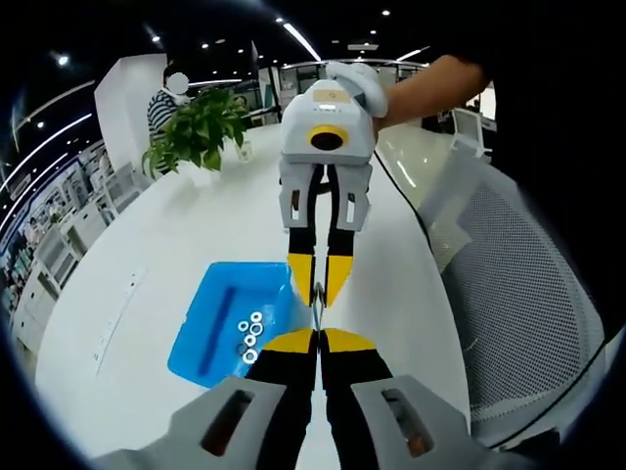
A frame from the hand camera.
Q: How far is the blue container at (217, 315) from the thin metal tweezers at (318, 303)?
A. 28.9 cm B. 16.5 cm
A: B
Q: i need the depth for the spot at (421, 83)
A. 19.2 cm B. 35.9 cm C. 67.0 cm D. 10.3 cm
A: A
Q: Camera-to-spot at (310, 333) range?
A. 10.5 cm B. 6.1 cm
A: A
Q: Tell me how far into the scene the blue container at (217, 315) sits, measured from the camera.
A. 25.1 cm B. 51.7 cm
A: A
